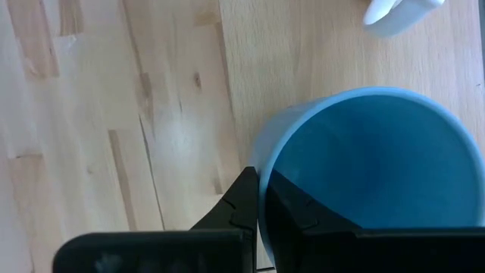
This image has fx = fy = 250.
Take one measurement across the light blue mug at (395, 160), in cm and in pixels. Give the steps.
Physical size ≈ 8.3 cm
Edges: (260, 182), (477, 148)
Apparent size = √((477 − 260)² + (182 − 148)²) = 220 px
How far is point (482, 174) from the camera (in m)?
0.093
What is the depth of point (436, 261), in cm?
3.6
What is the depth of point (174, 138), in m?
0.326
